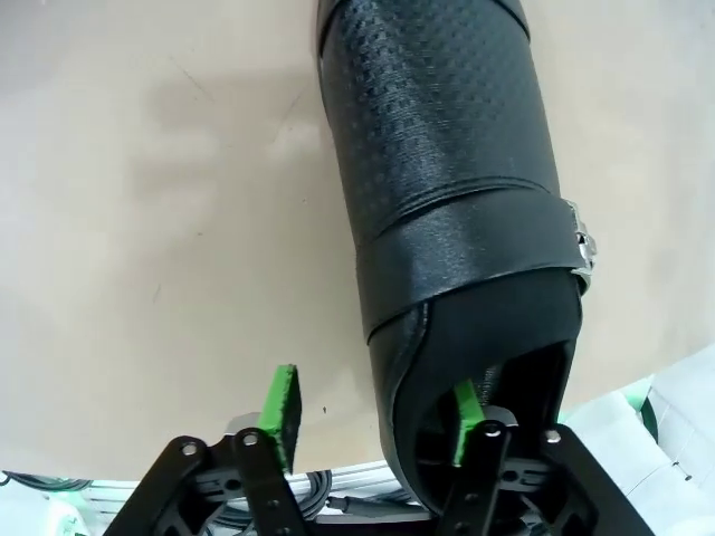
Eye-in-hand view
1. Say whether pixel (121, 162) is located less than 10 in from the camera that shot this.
Yes
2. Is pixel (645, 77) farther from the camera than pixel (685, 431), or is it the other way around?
Pixel (685, 431)
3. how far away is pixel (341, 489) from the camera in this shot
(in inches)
About 17.4 in
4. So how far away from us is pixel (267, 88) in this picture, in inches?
About 5.7 in
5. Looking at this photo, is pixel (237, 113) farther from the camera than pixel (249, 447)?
Yes
